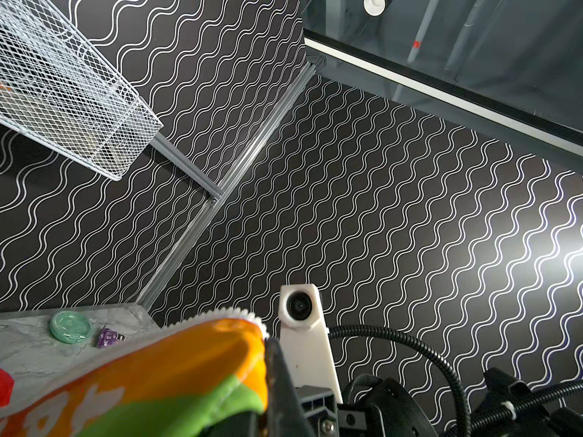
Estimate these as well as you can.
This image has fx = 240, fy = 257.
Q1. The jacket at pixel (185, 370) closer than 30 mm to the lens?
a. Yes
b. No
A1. b. No

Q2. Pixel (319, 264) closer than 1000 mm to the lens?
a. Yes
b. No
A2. a. Yes

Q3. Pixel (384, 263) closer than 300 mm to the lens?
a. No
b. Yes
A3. a. No

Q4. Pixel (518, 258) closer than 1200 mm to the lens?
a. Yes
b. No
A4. a. Yes

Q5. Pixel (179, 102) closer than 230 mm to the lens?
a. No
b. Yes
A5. a. No

